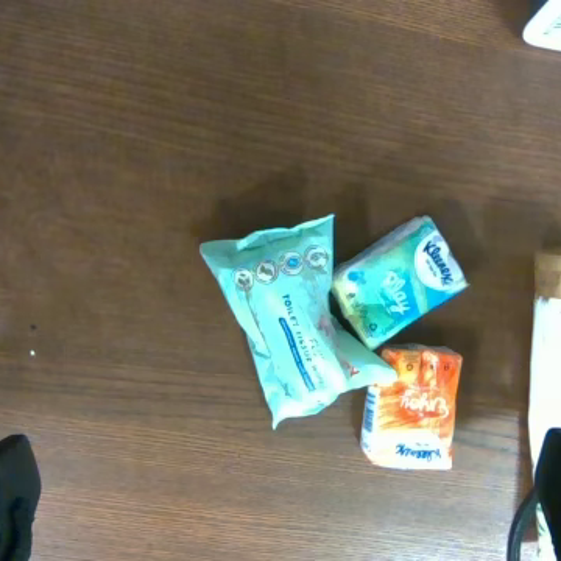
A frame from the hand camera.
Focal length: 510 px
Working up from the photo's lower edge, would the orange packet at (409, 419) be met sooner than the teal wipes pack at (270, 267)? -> Yes
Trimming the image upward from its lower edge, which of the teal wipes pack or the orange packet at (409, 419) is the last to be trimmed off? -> The teal wipes pack
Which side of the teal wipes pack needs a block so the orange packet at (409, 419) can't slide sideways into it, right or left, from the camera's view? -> Right
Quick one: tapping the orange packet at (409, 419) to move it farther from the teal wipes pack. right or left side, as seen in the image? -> Left
